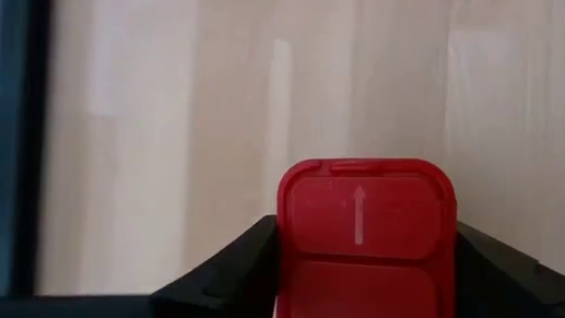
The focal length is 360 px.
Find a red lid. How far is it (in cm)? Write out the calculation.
Position in the image: (368, 210)
Opposite edges: (282, 262), (452, 262)
Span in pixels = 452 - 282 = 170 px
Actual span ~ 4.4 cm
Distance = focal length * actual span / span in pixels = 360 * 4.4 / 170 = 9.3 cm
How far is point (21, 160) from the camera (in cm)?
22.4
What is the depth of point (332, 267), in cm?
9.4
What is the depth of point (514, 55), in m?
0.178
